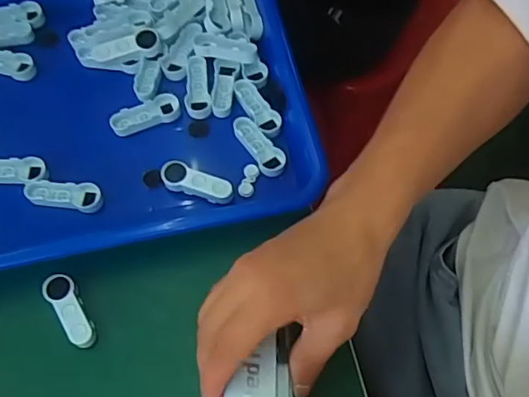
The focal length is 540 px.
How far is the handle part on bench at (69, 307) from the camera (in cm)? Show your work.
Endpoints: (51, 275), (88, 348)
Physical size ≈ 5.2 cm
Apparent size = √((88 - 51)² + (348 - 275)²) = 82 px
Depth = focal length × physical size / apparent size = 540 × 5.2 / 82 = 34.2 cm
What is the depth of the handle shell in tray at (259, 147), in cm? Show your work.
Endpoints: (233, 122), (282, 171)
Physical size ≈ 5.0 cm
Apparent size = √((282 - 233)² + (171 - 122)²) = 69 px
Depth = focal length × physical size / apparent size = 540 × 5.0 / 69 = 39.1 cm
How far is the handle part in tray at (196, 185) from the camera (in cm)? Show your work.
Endpoints: (159, 172), (233, 194)
Physical size ≈ 5.3 cm
Apparent size = √((233 - 159)² + (194 - 172)²) = 77 px
Depth = focal length × physical size / apparent size = 540 × 5.3 / 77 = 37.2 cm
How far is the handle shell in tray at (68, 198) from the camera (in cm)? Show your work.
Endpoints: (23, 194), (102, 198)
Physical size ≈ 5.4 cm
Apparent size = √((102 - 23)² + (198 - 194)²) = 79 px
Depth = focal length × physical size / apparent size = 540 × 5.4 / 79 = 36.9 cm
